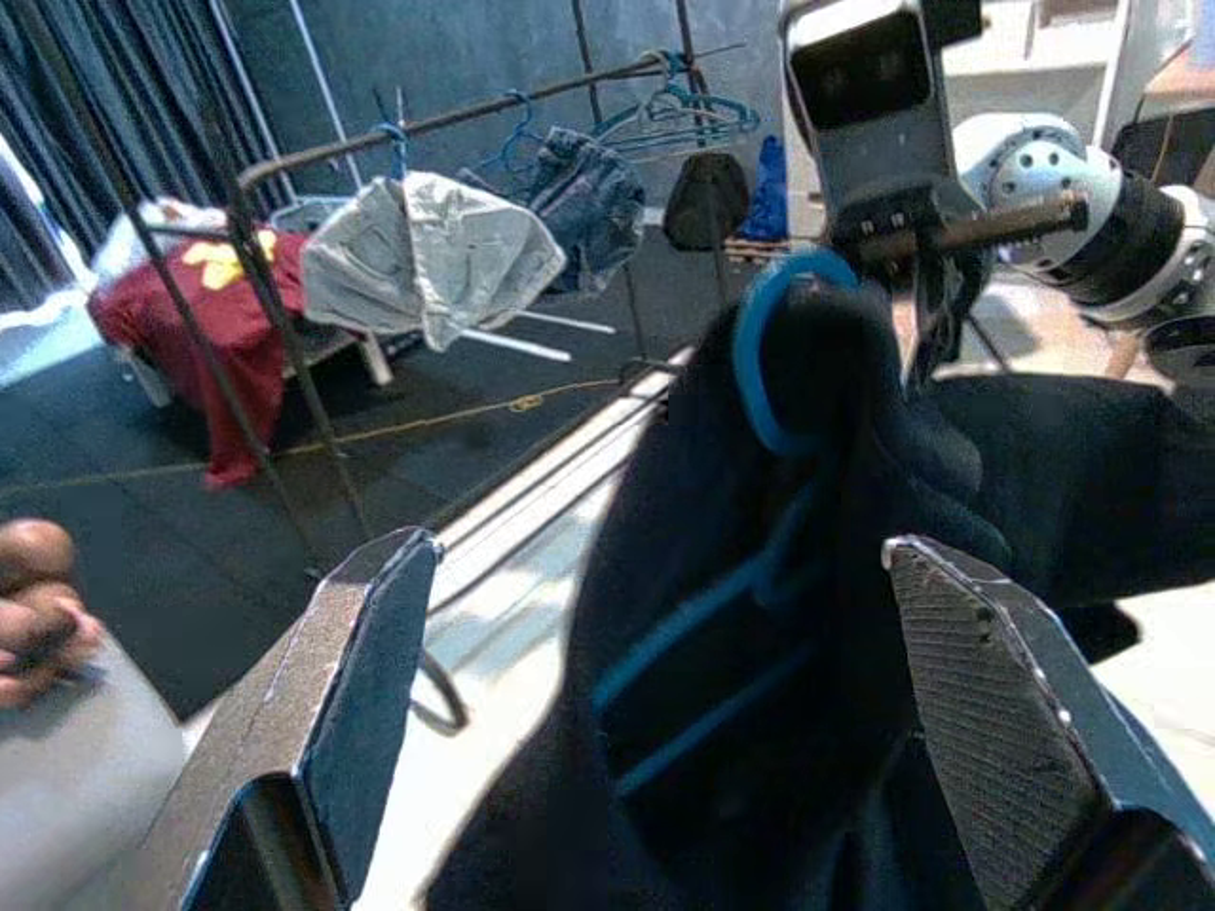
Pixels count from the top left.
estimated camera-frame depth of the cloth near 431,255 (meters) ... 1.082
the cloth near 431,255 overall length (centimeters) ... 33.2
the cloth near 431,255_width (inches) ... 8.6
